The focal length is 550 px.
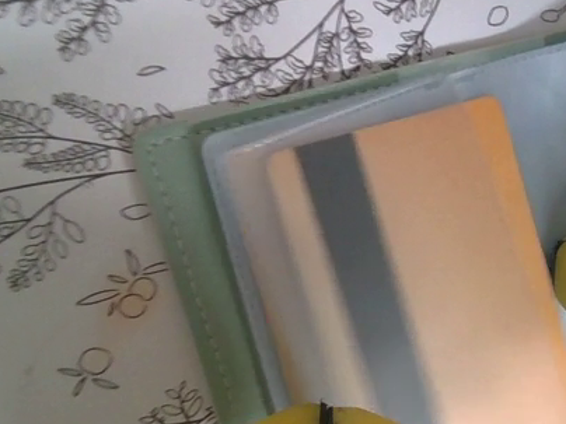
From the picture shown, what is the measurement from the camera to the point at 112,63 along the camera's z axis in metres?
0.106

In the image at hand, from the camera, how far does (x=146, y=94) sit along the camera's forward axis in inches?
4.27

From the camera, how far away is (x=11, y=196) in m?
0.103

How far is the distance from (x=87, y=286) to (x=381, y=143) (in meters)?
0.065

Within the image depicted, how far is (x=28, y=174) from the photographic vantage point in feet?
0.339

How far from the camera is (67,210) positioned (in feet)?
0.346

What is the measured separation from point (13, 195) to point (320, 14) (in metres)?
0.071

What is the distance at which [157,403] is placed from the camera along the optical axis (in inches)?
4.39

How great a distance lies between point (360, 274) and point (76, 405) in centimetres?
6.2

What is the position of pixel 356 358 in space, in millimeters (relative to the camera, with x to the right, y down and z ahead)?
(15, 30, 109)

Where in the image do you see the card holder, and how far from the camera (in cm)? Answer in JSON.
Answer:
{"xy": [177, 249], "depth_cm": 11.1}

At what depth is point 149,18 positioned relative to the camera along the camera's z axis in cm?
10.8

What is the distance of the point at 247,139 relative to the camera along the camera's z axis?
0.114m

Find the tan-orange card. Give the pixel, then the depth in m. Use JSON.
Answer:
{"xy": [451, 276], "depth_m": 0.112}

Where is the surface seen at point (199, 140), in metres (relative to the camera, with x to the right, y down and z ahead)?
(-0.017, -0.014, 0.112)

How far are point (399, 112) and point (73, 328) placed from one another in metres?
0.079
